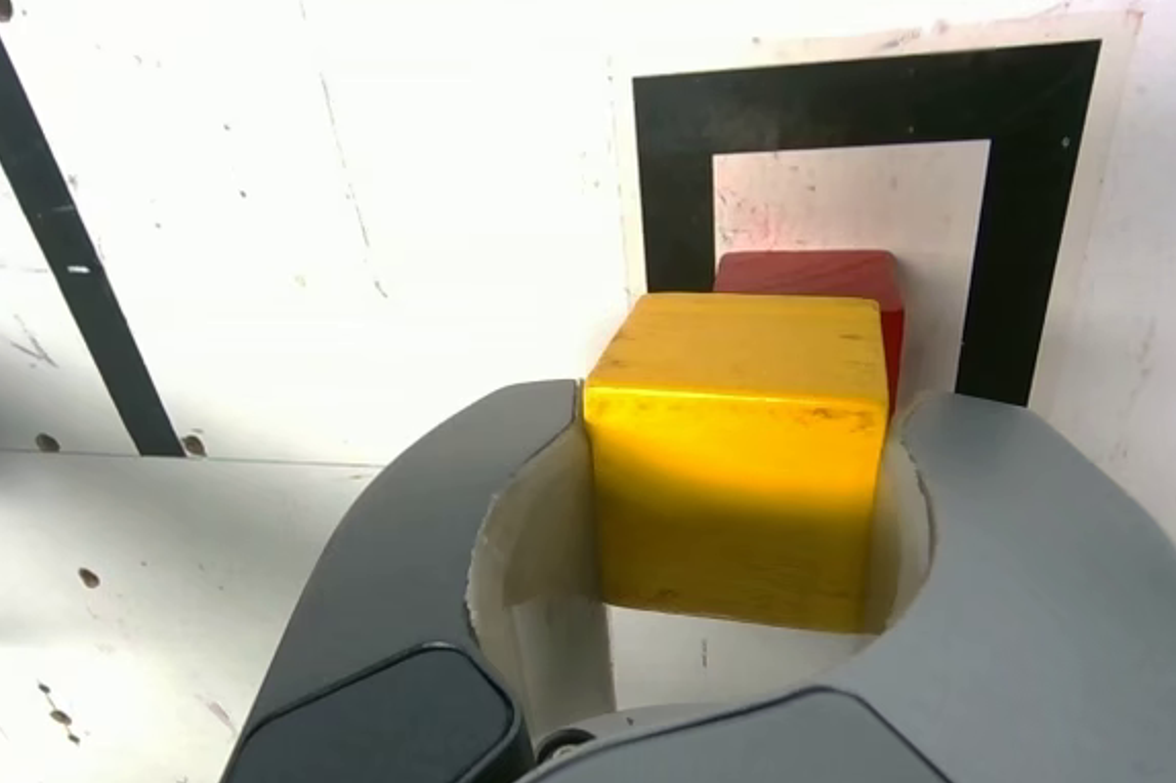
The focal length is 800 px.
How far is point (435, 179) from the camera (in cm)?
20.8
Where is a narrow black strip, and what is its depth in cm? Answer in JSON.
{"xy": [50, 218], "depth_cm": 24.0}
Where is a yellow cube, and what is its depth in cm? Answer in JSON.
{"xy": [744, 454], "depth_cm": 10.6}
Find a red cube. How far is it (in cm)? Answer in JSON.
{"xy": [818, 279], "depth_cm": 18.2}
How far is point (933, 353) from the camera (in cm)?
20.4
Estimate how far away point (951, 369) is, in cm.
20.5
